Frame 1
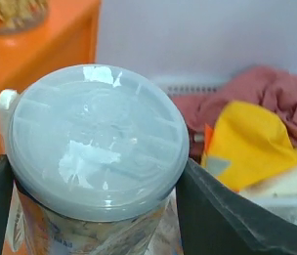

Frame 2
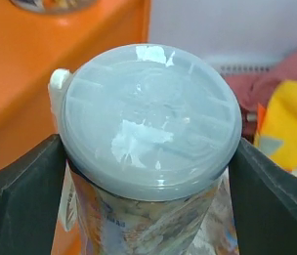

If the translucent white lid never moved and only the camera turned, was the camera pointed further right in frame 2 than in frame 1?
no
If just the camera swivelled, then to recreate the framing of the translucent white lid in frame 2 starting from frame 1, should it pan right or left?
left
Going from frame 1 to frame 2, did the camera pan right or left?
left
